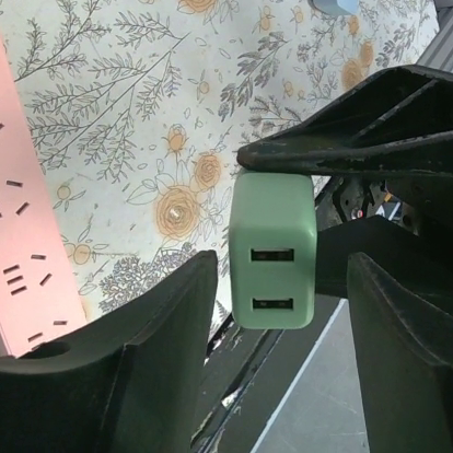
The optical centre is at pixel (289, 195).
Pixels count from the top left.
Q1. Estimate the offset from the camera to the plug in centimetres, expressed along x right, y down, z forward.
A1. (-0.5, 1.4, 13.6)

